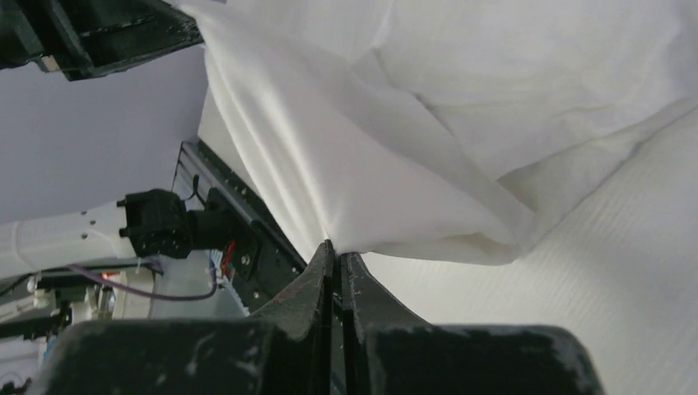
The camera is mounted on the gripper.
Distance of the spot at (641, 113) from the lens?

8.0 inches

Checking: how far is the spot at (139, 119) from my camera right now?

27.9 inches

Which sits closer to the camera, the spot at (502, 81) or the spot at (388, 298), in this frame?

the spot at (388, 298)

closer one? the spot at (621, 165) / the spot at (22, 295)

the spot at (621, 165)

The spot at (551, 233) — depth?

9.3 inches

